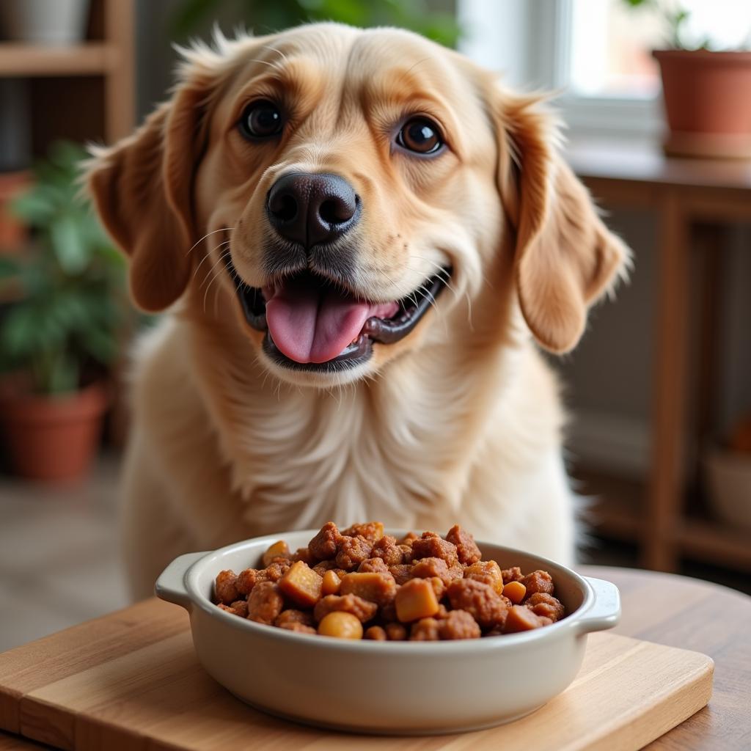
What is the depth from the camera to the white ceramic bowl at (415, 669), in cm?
64.6
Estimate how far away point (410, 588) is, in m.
0.67
